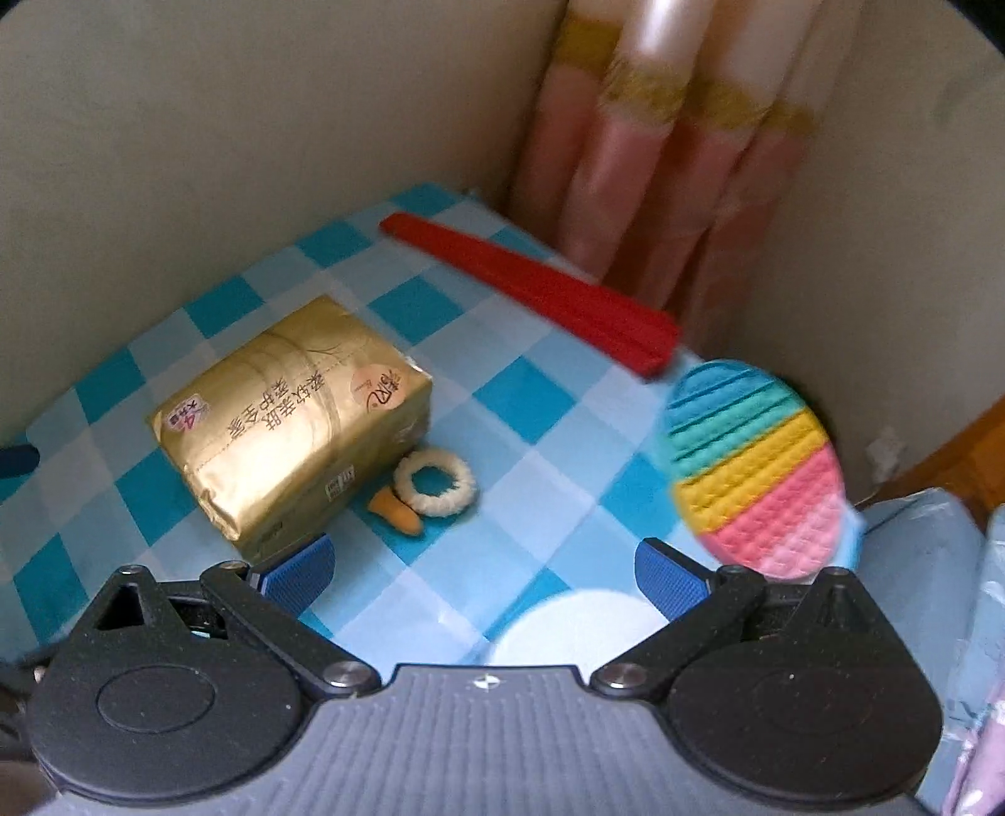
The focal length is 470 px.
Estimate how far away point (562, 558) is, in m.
0.270
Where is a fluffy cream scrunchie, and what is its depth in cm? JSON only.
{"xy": [441, 505], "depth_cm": 25.9}
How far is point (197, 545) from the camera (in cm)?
22.6
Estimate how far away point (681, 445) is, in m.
0.319
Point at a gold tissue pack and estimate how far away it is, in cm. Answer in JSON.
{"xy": [274, 437], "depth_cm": 20.6}
